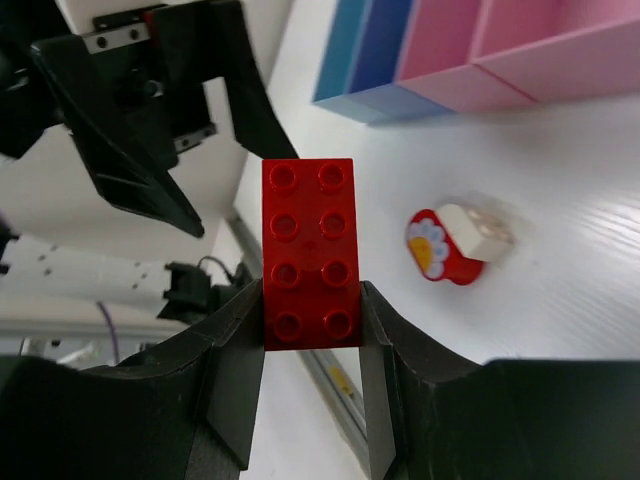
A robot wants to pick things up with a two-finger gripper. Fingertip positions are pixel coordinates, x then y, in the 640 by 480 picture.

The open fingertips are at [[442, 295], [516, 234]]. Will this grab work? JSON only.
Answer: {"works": true}

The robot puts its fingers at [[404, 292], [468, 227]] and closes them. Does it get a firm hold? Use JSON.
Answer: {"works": false, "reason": "finger_hits_object"}

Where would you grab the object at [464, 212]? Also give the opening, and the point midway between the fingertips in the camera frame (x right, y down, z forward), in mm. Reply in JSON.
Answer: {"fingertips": [[442, 295], [471, 196]], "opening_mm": 81, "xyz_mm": [100, 8, 307]}

